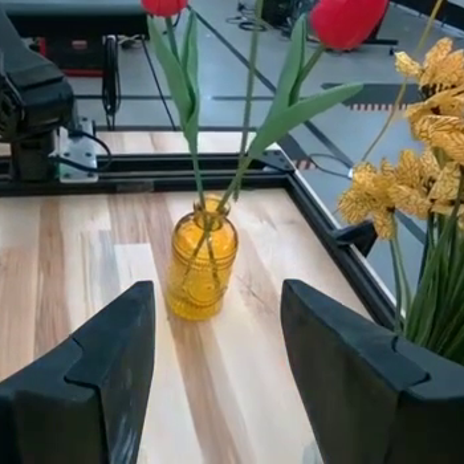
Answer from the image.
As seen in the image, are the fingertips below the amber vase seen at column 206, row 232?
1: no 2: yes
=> 2
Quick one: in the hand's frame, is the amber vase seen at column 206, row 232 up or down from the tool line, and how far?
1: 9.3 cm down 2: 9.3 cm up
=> 1
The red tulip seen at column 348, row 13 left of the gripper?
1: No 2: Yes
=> 1
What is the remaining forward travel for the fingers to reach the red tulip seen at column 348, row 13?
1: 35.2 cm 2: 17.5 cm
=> 2
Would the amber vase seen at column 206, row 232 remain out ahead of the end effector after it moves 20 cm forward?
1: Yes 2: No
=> 1
